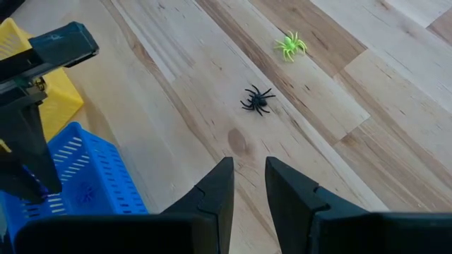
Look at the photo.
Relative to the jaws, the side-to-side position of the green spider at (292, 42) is five centimetres right.
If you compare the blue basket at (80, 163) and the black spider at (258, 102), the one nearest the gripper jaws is the black spider.
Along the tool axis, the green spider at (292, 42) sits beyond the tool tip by sixteen centimetres.
